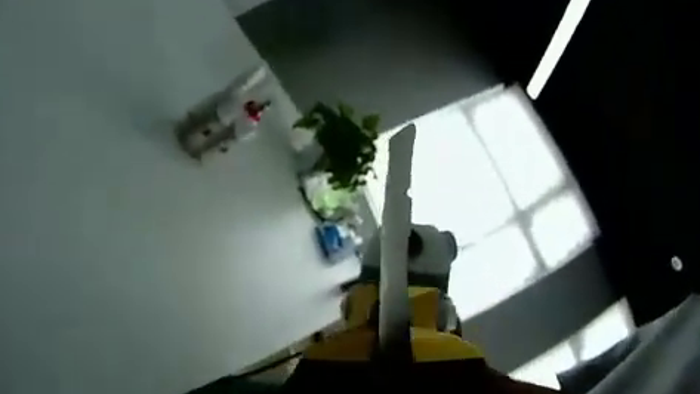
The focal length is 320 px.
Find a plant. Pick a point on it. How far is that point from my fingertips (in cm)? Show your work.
Where the fingertips would meet: pixel (390, 307), depth ≈ 12.4 cm
Plant: pixel (347, 141), depth ≈ 123.3 cm
Forward = object depth - fingertip depth = 123.3 - 12.4 = 110.9 cm
Right of the fingertips ≈ -19.4 cm
Down from the fingertips ≈ -22.9 cm
Distance = √(forward² + right² + down²) = √(110.9² + (-19.4)² + (-22.9)²) = 114.9 cm
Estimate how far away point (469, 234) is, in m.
2.596
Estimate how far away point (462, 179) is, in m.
2.712
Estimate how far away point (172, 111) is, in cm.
41.2
